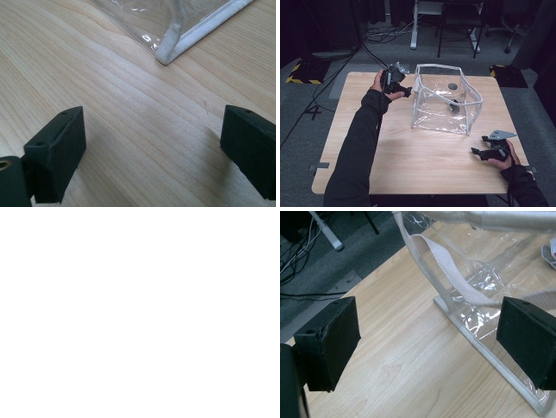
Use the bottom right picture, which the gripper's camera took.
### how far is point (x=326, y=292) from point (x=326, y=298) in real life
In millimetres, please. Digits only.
52

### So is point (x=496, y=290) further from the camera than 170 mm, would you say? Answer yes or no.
Yes.

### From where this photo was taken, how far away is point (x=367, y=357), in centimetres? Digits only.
28.7

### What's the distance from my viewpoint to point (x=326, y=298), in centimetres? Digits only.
125.0

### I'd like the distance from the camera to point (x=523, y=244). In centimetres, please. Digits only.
31.1

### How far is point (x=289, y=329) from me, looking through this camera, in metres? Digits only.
1.200

